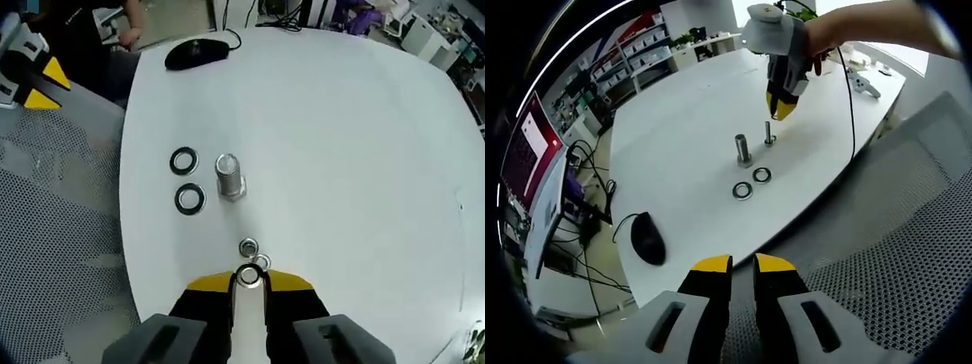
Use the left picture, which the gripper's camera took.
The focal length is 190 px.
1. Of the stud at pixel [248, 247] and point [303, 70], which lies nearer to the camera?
stud at pixel [248, 247]
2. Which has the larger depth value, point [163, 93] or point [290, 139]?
point [163, 93]
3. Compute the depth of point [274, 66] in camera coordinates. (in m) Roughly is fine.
0.26
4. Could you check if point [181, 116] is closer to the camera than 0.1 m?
no
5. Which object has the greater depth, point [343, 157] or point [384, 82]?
point [384, 82]
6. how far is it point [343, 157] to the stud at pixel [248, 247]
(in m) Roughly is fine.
0.16
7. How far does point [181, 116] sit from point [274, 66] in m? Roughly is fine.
0.16
